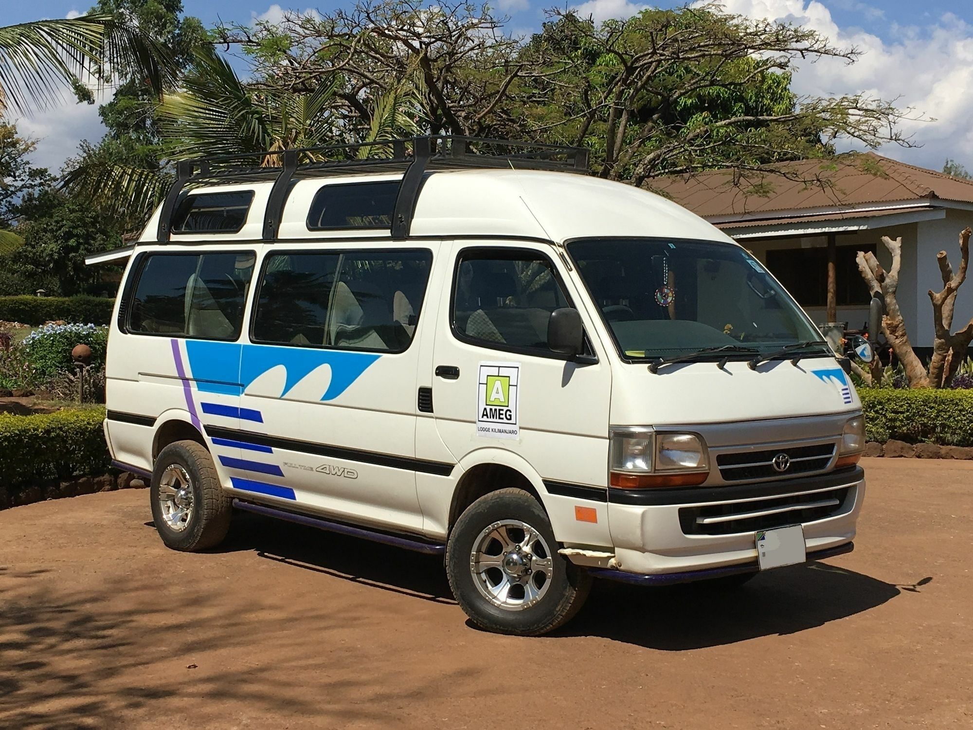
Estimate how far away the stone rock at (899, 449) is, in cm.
1264.1
